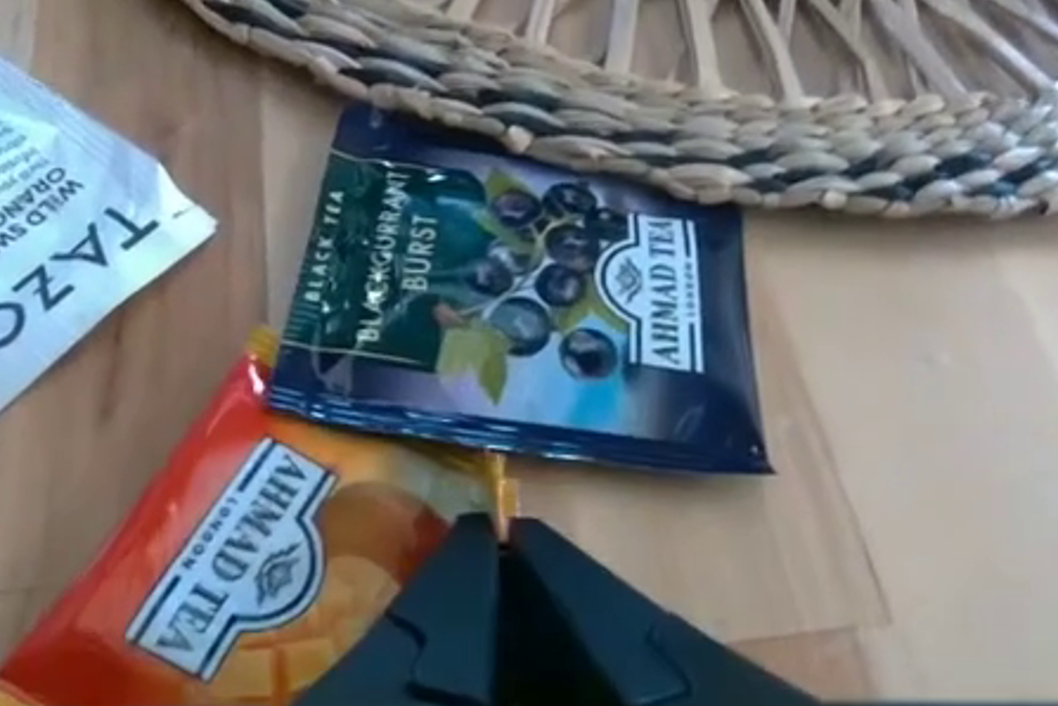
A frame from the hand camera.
Distance between the dark sachet at column 521, row 318 and the orange tea sachet at column 294, row 512 please
In centimeters, please. Round it. Return JSON. -> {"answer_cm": 5}
open gripper how much for the dark sachet at column 521, row 318 in centimeters? Round it. Return JSON. -> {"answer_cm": 8}
How far away from the viewer does the orange tea sachet at column 294, row 512 sit in centimeters? Round it. Return JSON. -> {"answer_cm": 11}
